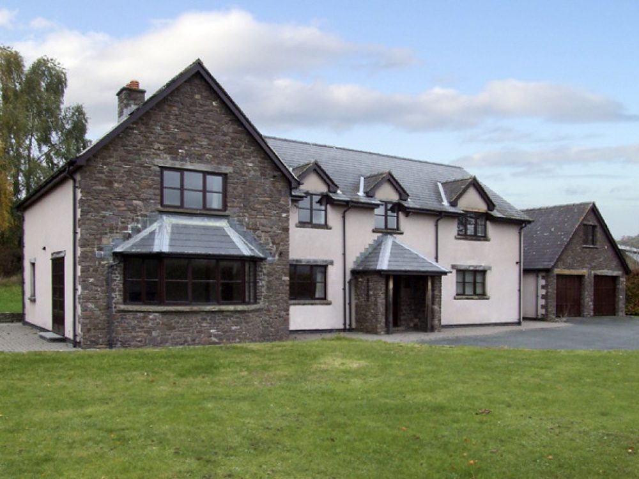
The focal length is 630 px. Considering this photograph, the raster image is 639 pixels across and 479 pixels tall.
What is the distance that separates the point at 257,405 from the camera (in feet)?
36.8

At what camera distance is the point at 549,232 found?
36500 mm

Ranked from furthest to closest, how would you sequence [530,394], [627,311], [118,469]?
1. [627,311]
2. [530,394]
3. [118,469]

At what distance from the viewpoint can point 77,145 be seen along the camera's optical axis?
49.4 m

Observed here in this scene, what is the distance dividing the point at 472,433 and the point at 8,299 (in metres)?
35.0

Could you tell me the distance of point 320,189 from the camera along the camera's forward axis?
24953 mm

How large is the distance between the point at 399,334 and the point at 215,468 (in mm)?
17687

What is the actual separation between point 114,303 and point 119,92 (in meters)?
7.94

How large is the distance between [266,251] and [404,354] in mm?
6329

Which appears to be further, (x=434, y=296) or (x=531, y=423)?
(x=434, y=296)

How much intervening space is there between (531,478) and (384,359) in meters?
8.96

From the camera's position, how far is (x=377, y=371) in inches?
587

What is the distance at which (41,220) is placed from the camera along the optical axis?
23.9 meters

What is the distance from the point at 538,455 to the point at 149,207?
46.8 ft

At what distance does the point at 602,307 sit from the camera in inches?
1459

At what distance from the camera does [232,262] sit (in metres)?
20.5

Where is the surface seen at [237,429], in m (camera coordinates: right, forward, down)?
(-1.25, 9.61, 2.90)

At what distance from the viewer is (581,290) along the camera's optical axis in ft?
117

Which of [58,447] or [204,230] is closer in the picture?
[58,447]

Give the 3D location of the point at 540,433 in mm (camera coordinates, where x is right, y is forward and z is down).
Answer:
(3365, 9602, 2966)

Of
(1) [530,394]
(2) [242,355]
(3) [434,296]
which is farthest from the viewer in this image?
(3) [434,296]

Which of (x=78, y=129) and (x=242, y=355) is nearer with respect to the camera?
(x=242, y=355)

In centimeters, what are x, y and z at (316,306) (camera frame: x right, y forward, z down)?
(-11, 2494, 267)
